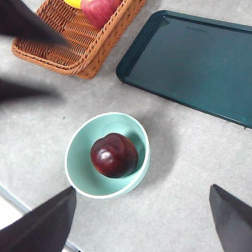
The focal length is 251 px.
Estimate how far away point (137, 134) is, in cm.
34.8
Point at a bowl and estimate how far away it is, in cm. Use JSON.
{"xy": [79, 167], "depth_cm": 33.9}
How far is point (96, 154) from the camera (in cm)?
31.1
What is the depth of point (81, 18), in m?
0.53
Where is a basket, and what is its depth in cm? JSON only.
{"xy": [77, 44], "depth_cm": 50.7}
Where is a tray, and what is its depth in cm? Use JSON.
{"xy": [210, 67], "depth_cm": 39.7}
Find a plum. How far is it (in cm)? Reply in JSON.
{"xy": [114, 155], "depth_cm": 30.6}
